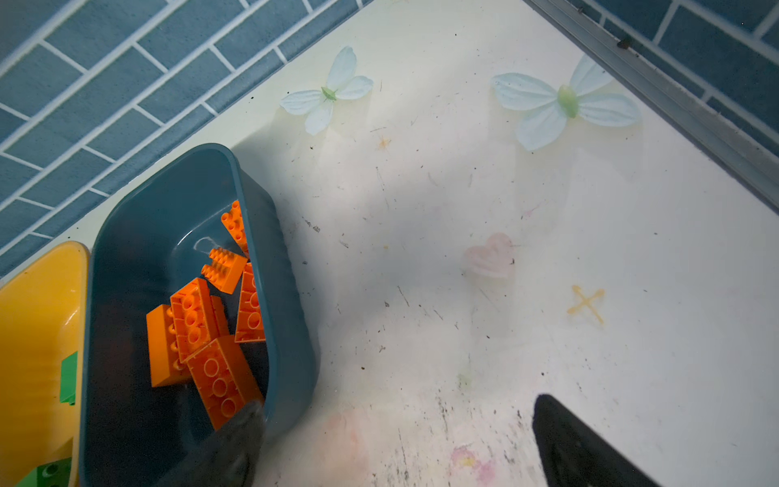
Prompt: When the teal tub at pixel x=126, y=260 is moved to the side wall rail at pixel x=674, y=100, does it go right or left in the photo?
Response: right

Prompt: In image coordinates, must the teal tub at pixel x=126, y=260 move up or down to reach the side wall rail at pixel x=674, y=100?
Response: up

